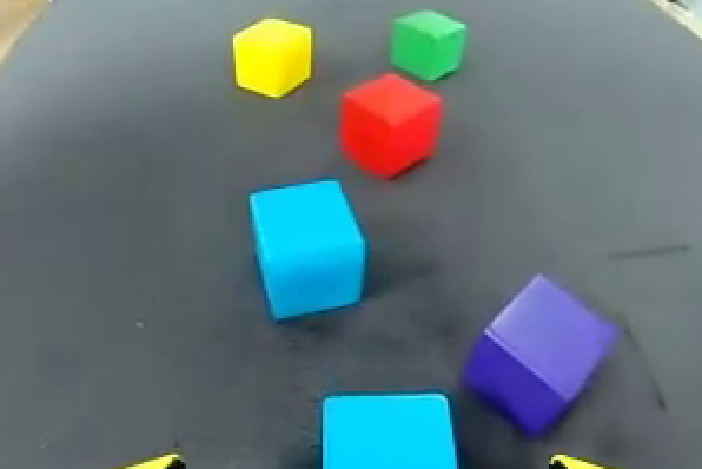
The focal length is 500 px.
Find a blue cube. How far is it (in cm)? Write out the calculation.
Location: (389, 465)
Edges: (322, 468), (459, 465)
Apparent size = sqrt((459 - 322)**2 + (468 - 465)**2) = 137 px
Actual size ~ 3.0 cm
Distance from the camera = focal length * actual size / apparent size = 500 * 3.0 / 137 = 10.9 cm
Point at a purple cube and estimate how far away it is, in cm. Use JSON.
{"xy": [535, 349], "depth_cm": 12.7}
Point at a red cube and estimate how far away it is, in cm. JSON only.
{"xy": [389, 121], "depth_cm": 18.5}
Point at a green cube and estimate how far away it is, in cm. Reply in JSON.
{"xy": [429, 45], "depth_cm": 24.6}
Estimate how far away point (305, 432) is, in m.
0.138
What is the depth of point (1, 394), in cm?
12.9
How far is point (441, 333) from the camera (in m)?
0.163
